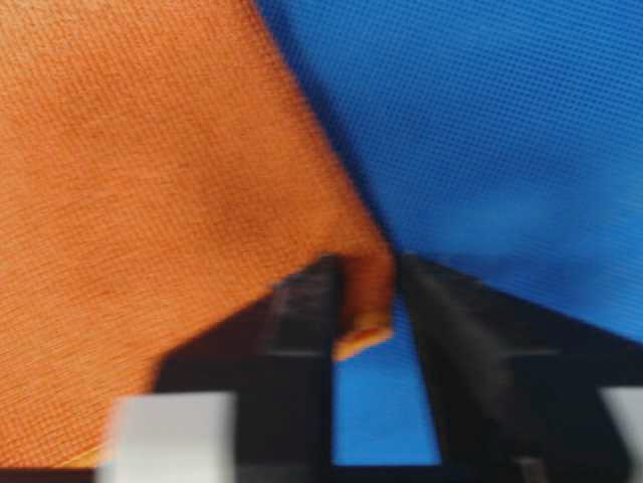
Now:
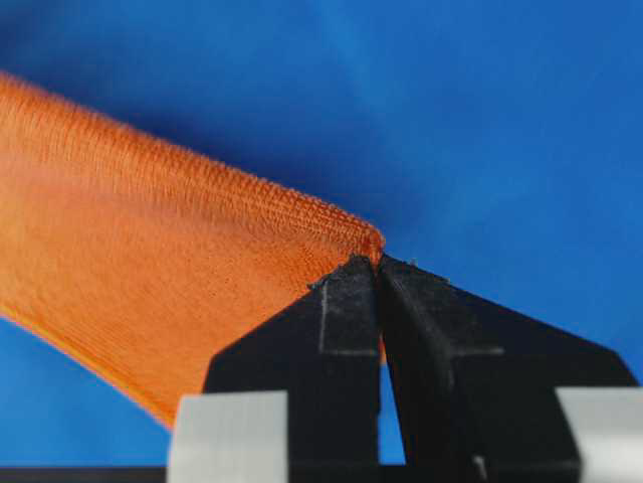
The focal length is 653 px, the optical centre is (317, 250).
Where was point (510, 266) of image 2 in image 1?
out of view
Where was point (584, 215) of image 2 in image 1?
out of view
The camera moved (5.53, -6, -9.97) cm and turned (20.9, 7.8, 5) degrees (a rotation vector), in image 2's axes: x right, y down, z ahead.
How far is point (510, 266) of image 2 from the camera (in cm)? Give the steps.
Match in image 1: out of view, so can't triangulate
Depth by eye ≈ 27.4 cm
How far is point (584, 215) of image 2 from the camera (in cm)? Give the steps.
Match in image 1: out of view, so can't triangulate
Depth by eye ≈ 28.0 cm
